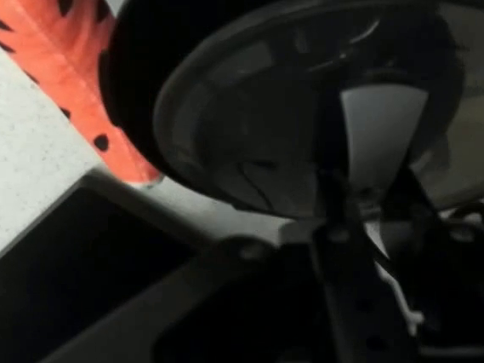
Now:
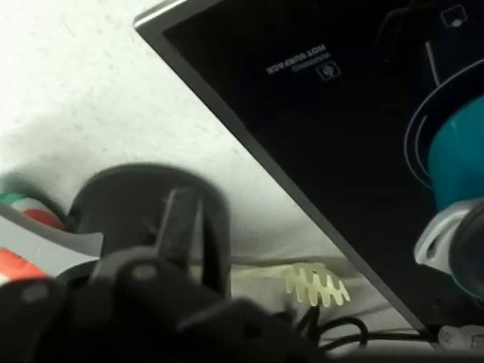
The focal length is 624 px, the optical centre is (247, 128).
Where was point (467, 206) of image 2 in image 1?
out of view
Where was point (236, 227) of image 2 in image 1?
hidden
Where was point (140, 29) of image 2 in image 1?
out of view
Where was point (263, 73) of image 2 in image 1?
out of view
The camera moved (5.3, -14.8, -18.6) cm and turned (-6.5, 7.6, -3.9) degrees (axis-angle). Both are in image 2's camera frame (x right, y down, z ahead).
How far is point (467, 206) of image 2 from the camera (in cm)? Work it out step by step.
Same point in image 1: out of view, so can't triangulate
Depth ≈ 29.1 cm
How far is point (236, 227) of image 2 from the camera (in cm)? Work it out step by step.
Same point in image 1: hidden, so can't triangulate
Depth ≈ 46.5 cm
